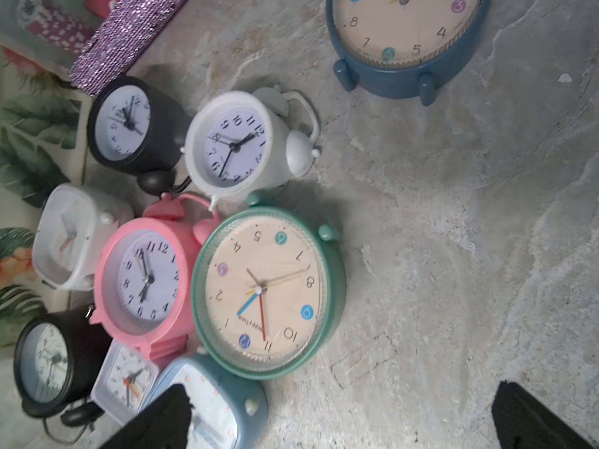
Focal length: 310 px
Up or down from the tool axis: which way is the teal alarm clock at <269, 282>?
Down.
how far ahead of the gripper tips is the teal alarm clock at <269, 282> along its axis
14.5 cm.
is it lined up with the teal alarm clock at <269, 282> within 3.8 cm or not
No.
